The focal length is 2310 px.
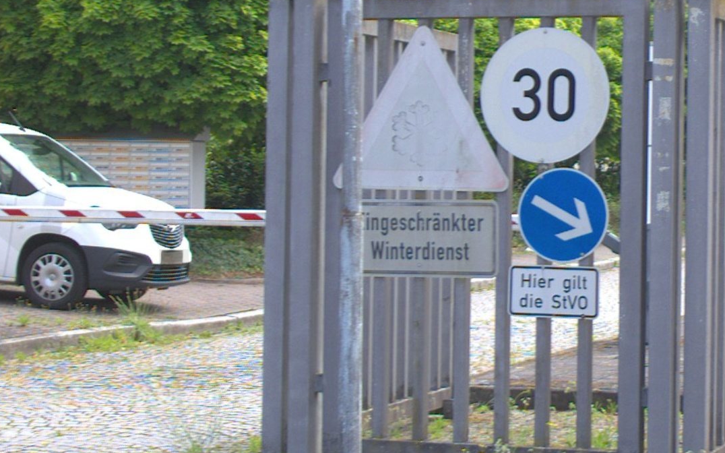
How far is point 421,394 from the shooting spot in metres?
12.4

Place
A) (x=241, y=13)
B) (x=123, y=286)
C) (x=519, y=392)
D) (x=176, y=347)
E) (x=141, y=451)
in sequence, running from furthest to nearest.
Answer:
(x=241, y=13)
(x=123, y=286)
(x=176, y=347)
(x=519, y=392)
(x=141, y=451)

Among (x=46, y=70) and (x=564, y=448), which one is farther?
(x=46, y=70)

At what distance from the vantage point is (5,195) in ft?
73.8

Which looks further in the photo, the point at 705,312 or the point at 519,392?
the point at 519,392

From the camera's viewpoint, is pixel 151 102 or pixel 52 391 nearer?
pixel 52 391

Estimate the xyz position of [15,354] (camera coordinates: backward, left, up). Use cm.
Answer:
(-1862, 277, -101)

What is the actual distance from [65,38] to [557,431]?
1516cm

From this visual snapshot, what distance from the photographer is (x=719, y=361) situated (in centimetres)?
992

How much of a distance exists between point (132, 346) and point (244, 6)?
23.5ft

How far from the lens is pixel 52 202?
73.3 feet

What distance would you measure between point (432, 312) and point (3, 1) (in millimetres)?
16326

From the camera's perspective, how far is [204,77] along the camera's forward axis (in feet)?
86.8

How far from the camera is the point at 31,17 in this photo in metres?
26.8

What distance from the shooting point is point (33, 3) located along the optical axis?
26.9m

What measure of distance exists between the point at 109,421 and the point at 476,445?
2543 millimetres

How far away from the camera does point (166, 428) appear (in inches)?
516

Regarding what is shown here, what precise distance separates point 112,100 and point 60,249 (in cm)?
487

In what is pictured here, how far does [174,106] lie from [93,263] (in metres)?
4.88

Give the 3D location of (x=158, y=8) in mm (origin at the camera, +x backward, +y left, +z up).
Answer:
(-26030, 2295, 2437)

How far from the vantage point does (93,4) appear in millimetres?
26653

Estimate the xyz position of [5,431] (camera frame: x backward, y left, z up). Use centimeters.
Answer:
(-1297, 199, -113)

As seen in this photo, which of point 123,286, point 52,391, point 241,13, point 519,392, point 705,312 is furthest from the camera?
point 241,13
